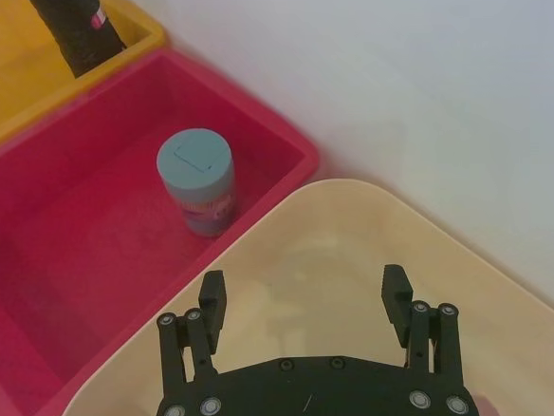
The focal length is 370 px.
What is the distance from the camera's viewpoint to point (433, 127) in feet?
0.65

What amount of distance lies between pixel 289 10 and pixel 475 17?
0.379 ft

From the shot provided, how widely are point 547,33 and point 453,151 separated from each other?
0.07 m

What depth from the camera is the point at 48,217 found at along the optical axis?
313 millimetres

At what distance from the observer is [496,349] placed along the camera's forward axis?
0.24 meters

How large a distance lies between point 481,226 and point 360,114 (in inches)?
3.89

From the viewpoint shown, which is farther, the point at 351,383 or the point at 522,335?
the point at 522,335

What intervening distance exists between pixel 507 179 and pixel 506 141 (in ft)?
0.07

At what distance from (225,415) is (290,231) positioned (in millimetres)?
174

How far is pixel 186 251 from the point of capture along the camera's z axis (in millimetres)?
299

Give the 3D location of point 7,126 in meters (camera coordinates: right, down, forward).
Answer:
(-0.197, -0.059, 0.276)

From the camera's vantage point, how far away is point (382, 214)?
0.25 m

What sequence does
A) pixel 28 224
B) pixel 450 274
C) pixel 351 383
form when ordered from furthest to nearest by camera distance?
pixel 28 224, pixel 450 274, pixel 351 383

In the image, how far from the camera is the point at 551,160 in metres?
0.16

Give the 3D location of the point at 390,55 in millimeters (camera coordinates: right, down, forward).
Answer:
(58, -78, 190)

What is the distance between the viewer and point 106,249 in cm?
30.1

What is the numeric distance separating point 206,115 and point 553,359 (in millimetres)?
308

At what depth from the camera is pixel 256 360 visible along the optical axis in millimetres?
264

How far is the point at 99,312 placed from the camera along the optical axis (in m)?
0.28

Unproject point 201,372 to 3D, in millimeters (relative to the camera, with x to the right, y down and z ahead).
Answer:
(-25, 55, 125)

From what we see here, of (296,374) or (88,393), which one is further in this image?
(88,393)

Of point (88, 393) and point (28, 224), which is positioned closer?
point (88, 393)

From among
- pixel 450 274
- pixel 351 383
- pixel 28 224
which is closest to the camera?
pixel 351 383
